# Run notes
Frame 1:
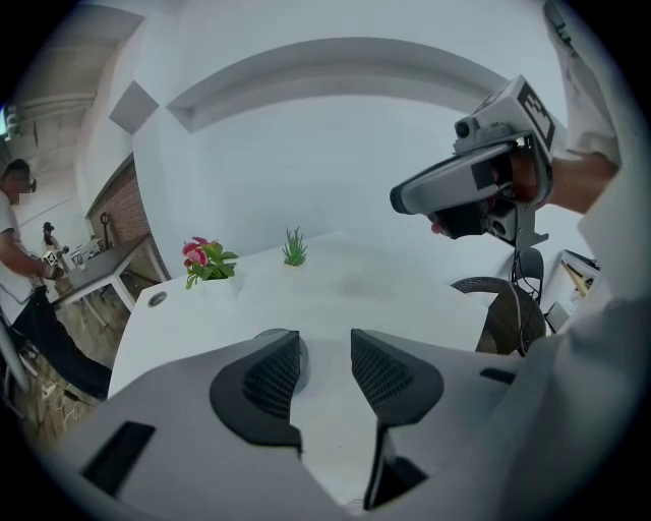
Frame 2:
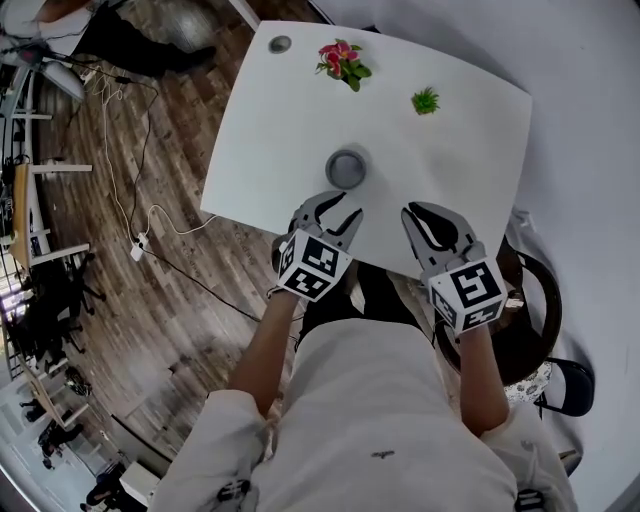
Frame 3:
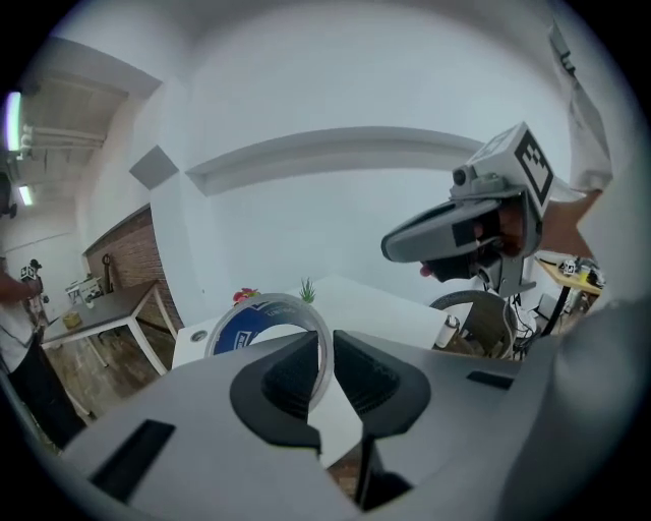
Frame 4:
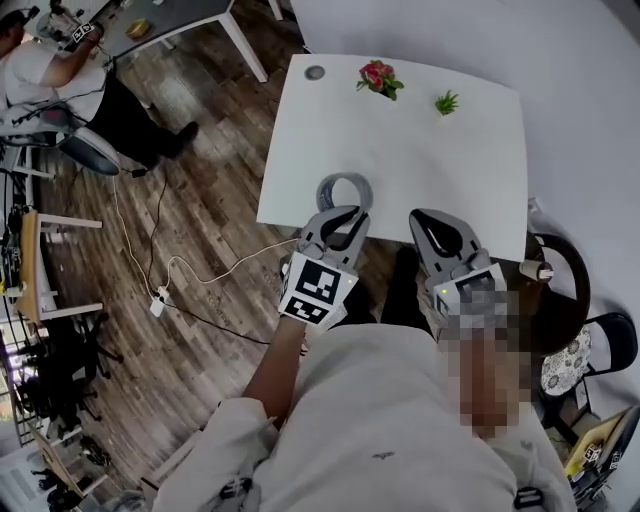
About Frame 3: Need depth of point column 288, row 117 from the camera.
Approximately 55.2 centimeters
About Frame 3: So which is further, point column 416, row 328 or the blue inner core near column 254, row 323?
Point column 416, row 328
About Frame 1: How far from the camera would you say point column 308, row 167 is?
Approximately 57.5 centimeters
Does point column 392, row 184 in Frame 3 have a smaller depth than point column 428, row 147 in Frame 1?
No
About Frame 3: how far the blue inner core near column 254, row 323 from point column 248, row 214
Approximately 88.0 centimeters
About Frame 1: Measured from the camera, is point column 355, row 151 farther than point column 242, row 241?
No
